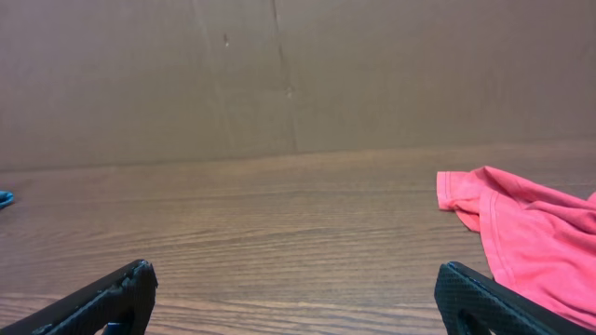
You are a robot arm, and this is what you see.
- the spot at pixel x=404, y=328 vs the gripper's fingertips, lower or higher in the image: lower
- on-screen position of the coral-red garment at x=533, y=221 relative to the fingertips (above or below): above
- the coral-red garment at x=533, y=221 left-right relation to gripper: right
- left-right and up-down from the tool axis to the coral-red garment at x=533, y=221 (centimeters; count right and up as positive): (26.7, -12.6)
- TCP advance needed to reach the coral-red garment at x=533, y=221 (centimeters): 21.2
